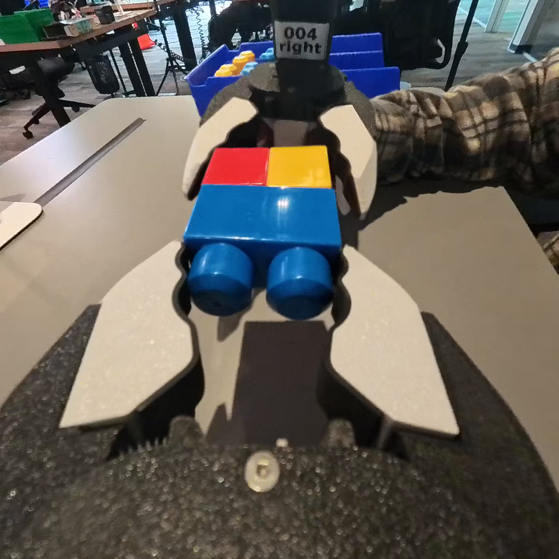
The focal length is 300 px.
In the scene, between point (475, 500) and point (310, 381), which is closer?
point (475, 500)

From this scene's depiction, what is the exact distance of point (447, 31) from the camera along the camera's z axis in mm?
1655

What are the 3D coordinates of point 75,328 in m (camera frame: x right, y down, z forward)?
(-0.056, 0.013, 0.079)

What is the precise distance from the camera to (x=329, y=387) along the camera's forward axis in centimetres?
7.5

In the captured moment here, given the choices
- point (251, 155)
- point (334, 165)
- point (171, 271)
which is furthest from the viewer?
point (334, 165)

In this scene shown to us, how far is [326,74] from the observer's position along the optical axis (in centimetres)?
21.8

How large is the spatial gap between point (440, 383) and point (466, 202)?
1.098 feet

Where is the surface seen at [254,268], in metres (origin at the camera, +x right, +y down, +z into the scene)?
(-0.011, -0.005, 0.124)

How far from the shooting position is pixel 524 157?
1.073 ft

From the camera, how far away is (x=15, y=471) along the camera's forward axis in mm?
51

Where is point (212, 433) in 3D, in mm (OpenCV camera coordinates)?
(-44, 99, 194)

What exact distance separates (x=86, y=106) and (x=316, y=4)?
3.466 metres

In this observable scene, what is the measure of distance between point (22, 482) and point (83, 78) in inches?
212.19

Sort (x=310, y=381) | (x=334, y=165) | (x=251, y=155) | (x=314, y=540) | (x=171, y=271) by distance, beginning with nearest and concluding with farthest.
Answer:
(x=314, y=540) < (x=171, y=271) < (x=251, y=155) < (x=334, y=165) < (x=310, y=381)

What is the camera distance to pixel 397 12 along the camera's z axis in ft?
4.946

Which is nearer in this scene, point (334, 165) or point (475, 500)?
point (475, 500)

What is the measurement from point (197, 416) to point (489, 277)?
0.866 ft

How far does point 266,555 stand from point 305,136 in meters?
0.240

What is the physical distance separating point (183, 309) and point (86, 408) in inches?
1.61

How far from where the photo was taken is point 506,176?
351mm

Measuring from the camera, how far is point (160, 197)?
383 mm

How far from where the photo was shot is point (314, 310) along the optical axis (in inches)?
4.76
